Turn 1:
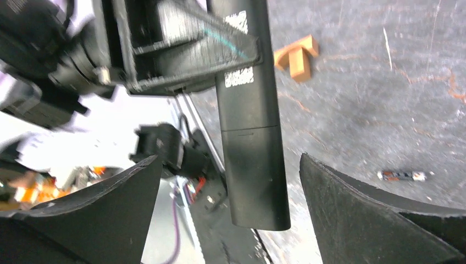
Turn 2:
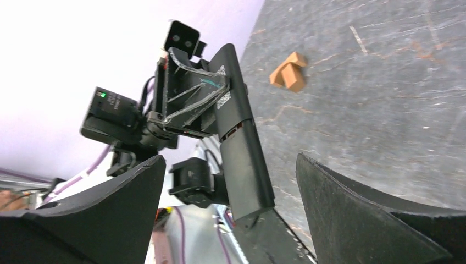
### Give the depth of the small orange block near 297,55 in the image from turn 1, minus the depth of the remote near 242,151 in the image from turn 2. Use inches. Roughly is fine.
9

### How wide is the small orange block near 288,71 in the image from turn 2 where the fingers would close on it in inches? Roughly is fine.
3

